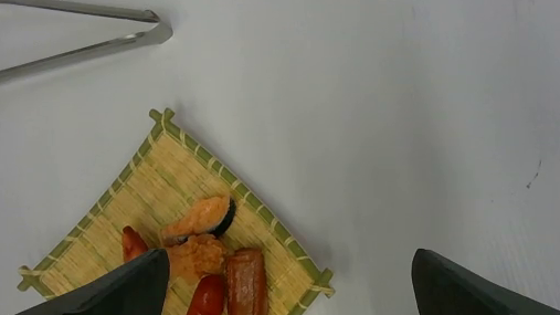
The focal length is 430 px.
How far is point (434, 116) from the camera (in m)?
0.348
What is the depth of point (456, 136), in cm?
34.4
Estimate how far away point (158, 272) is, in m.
0.141
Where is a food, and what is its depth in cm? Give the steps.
Position in the image: (246, 276)
Edge pixels: (229, 293), (267, 292)
Size in pixels = sqrt((267 - 229)**2 + (293 - 292)**2) = 38 px
True size ~ 3.1 cm
Depth = focal length * true size / size in pixels = 430 * 3.1 / 38 = 35.1 cm
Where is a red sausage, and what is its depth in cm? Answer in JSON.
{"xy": [130, 245], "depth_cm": 37.4}
